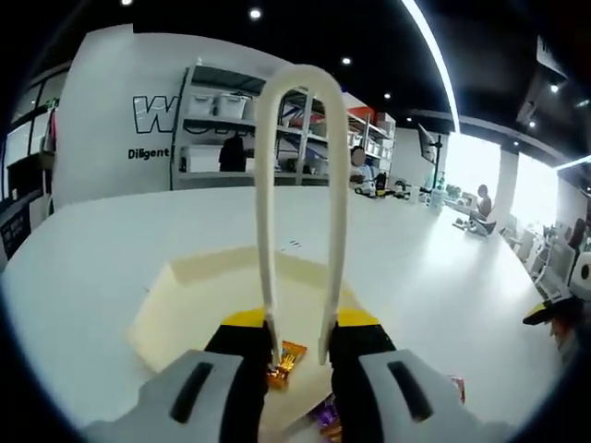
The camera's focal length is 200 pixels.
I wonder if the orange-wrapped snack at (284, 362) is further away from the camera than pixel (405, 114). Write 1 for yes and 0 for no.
0
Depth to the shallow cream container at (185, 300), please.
16.5 cm
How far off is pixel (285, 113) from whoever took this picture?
266.0 cm
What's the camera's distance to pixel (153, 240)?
28.1 cm
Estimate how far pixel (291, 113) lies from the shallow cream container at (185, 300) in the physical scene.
309.6 cm
